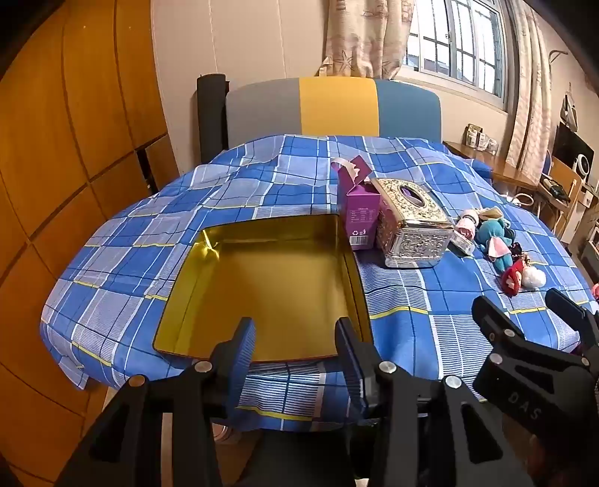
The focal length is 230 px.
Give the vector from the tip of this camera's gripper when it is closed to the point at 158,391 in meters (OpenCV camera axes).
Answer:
(-0.050, 0.014, -0.066)

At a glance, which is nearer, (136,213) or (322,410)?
(322,410)

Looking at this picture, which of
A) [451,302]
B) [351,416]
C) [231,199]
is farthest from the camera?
[231,199]

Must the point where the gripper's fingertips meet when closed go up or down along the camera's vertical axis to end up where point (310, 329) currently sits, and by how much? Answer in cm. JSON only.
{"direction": "down", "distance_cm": 6.1}

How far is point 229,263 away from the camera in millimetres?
429

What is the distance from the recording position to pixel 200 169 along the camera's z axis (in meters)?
0.803

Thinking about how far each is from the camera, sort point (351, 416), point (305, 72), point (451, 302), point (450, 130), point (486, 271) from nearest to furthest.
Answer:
point (351, 416)
point (451, 302)
point (486, 271)
point (305, 72)
point (450, 130)

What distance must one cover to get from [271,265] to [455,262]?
0.368 meters

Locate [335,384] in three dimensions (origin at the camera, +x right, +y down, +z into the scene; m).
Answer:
(0.051, 0.151, 0.250)

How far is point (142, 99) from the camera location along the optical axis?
33.70 inches

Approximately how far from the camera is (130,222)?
62.6 centimetres

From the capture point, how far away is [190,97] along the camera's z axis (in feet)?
3.498

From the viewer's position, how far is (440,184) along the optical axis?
2.095 feet

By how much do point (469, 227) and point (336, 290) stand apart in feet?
1.211

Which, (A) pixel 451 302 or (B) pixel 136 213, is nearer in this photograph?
(A) pixel 451 302

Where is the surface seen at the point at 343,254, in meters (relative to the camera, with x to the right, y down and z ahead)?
(0.084, -0.011, 0.386)

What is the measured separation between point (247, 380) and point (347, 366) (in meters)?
0.217

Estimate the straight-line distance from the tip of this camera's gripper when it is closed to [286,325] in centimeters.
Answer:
19.9

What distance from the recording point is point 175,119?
1157 mm

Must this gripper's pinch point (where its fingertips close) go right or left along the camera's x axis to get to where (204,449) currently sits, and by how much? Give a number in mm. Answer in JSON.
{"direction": "left", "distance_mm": 24}

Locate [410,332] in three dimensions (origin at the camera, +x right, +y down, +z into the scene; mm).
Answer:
(164, 100, 282)

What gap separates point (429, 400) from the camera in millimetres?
61

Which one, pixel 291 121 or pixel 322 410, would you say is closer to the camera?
pixel 322 410

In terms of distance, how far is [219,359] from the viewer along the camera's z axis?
84mm

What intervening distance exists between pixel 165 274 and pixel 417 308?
472 millimetres

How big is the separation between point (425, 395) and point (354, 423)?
0.782ft

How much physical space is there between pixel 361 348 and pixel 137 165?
135.4cm
